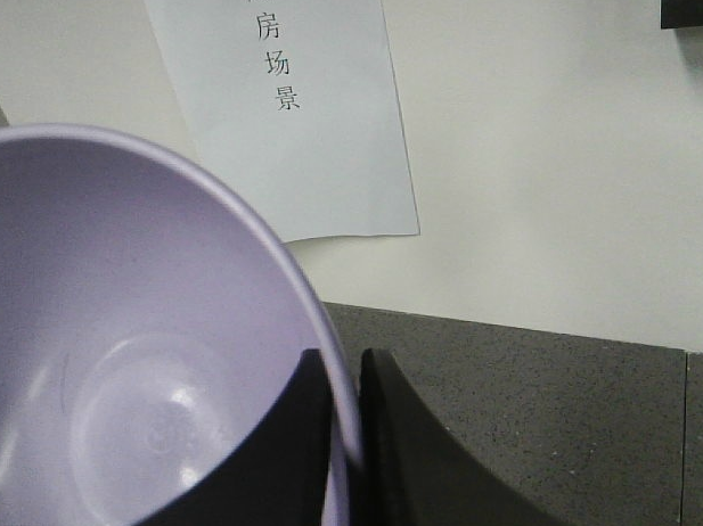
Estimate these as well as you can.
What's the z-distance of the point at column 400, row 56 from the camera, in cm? 48.7
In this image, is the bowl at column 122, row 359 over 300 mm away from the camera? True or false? False.
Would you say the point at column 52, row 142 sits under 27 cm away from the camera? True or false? True.
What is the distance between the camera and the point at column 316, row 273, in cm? 72.1
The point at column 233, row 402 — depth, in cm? 15.5
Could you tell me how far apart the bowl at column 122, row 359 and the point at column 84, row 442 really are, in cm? 2.5
